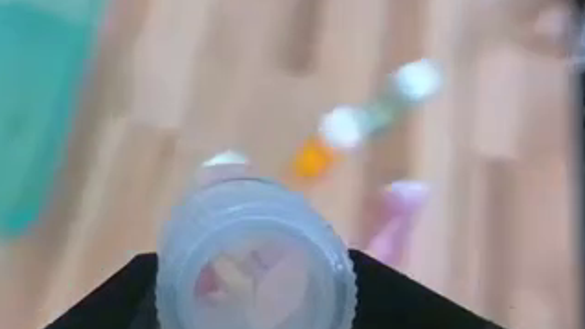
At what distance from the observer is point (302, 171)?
42.3 cm

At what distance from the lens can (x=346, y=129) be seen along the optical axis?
1.253 ft

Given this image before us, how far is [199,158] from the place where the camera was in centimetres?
40.4

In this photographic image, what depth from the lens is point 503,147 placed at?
1.676ft

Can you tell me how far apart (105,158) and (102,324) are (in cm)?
32.2

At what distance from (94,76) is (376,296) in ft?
1.157

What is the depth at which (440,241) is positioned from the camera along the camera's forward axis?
453mm

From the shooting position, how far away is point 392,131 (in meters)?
0.476

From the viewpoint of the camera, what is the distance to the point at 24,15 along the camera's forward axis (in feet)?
1.291

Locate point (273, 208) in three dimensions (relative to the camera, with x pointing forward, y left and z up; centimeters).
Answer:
(9.2, 0.3, -0.7)

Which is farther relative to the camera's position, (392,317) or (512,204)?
(512,204)

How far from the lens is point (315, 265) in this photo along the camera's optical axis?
0.301 ft

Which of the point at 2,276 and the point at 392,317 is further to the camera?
the point at 2,276

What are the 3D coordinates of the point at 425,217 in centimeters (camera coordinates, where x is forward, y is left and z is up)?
(45.6, -9.4, -3.9)

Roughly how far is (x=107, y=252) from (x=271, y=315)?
0.944ft

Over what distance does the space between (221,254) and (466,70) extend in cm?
47.6

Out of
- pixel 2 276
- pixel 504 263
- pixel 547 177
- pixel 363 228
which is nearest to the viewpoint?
pixel 2 276

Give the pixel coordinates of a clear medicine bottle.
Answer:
(254, 291)
